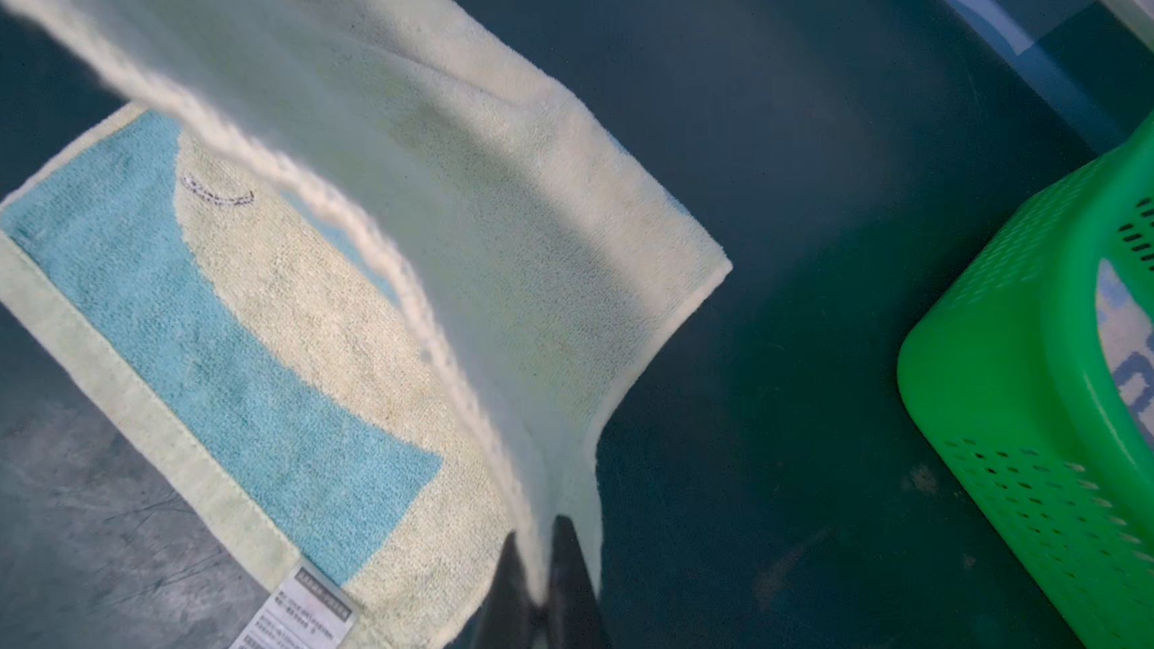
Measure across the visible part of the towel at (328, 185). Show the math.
Real size ≈ 22.5 cm
Endpoints: (101, 406), (487, 32)
Size in pixels = √((487 − 101)² + (406 − 32)²) = 537 px
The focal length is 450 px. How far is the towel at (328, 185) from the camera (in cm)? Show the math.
Depth = focal length × real size ÷ size in pixels = 450 × 22.5 ÷ 537 = 18.9 cm
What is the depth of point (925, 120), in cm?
29.6
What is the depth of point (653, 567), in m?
0.200
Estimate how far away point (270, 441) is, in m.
0.176
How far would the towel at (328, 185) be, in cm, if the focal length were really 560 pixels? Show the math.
Depth = focal length × real size ÷ size in pixels = 560 × 22.5 ÷ 537 = 23.5 cm
